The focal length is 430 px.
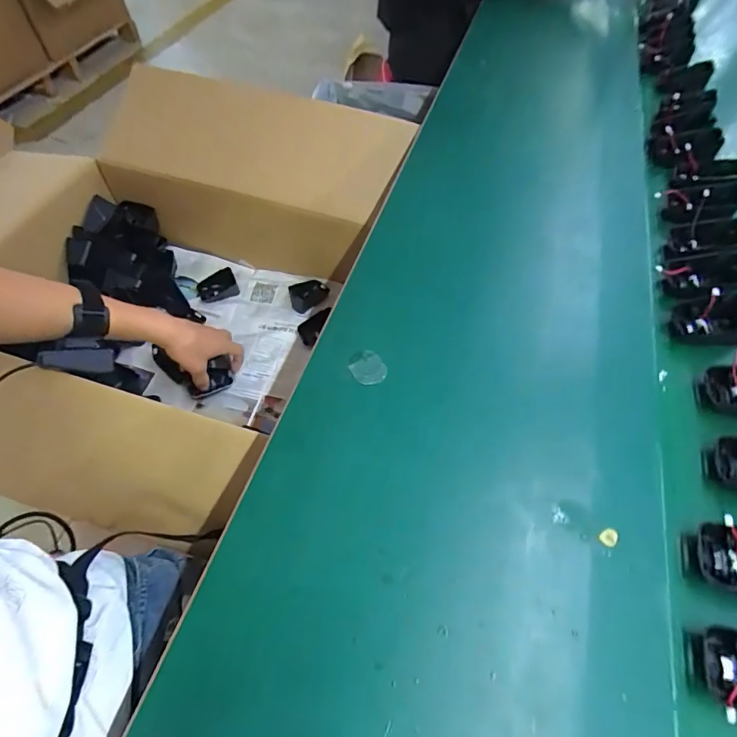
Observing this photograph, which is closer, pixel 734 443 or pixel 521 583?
pixel 521 583

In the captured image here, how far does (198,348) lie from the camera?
1.886ft

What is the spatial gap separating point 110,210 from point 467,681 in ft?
2.72

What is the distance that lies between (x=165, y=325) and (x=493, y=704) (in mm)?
513

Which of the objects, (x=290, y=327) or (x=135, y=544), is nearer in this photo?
(x=135, y=544)

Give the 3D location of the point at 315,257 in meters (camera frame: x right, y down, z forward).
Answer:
(-0.088, -0.185, 0.712)

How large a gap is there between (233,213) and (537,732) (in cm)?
71.6

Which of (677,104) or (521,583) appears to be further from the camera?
(677,104)

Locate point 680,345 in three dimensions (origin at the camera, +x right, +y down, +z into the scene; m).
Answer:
(0.294, -0.022, 0.403)

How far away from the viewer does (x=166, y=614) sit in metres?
0.38

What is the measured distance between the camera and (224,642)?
0.28m

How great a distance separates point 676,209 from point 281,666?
598mm

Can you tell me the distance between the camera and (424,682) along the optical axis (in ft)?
0.83

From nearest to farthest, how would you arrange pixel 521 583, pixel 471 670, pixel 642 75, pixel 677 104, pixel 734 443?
pixel 471 670 → pixel 521 583 → pixel 734 443 → pixel 677 104 → pixel 642 75

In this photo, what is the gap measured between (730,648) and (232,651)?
0.32m

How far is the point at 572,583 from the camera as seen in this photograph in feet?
0.93

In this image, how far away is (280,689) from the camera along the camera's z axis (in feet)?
0.86

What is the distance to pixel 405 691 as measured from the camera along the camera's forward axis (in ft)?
0.82

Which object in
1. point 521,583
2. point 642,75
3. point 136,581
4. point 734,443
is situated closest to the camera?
point 521,583

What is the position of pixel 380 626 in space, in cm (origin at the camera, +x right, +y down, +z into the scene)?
(0.7, 16.4, 27.2)

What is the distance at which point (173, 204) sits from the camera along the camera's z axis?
728mm

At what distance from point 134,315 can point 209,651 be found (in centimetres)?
39.7

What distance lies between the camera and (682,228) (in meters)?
0.46
